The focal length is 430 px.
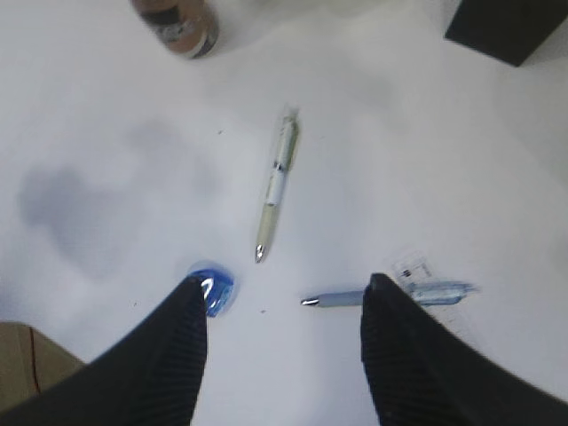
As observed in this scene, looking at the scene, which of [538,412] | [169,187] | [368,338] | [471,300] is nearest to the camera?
[538,412]

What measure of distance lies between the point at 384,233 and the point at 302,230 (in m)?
0.073

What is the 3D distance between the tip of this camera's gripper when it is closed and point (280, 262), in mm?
274

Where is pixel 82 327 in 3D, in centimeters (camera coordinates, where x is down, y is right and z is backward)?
(12.2, -18.8, -40.5)

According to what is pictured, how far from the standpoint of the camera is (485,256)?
1.230 ft

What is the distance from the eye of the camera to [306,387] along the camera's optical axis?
0.378m

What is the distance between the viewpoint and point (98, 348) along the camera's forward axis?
15.80 inches

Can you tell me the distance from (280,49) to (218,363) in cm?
29.7

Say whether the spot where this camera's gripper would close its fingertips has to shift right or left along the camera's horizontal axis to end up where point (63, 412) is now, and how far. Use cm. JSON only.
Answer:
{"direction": "left", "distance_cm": 3.1}

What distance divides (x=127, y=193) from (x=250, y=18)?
0.208 meters

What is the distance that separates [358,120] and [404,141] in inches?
1.78

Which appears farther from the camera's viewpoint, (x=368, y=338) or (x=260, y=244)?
(x=260, y=244)

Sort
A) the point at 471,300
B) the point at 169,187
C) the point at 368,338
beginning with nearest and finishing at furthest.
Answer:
the point at 368,338 → the point at 471,300 → the point at 169,187

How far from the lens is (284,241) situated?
39.5 centimetres

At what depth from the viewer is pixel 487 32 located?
0.367 metres

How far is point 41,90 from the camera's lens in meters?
0.443

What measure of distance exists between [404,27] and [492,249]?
21.7cm

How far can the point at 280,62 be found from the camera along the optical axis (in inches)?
16.50

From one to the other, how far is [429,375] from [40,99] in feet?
1.559

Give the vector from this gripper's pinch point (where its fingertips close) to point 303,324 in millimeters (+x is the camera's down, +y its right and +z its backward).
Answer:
(88, 17, -263)

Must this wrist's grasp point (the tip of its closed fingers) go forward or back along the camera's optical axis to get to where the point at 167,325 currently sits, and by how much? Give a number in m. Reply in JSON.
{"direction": "back", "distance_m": 0.031}

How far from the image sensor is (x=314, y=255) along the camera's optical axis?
391mm

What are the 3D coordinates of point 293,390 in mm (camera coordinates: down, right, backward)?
(169, 7, -378)

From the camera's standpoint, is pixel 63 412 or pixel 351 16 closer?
pixel 63 412

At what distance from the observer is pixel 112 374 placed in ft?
0.242

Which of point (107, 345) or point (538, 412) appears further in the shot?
point (107, 345)

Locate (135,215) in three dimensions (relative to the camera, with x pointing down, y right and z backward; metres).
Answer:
(0.019, -0.142, -0.414)
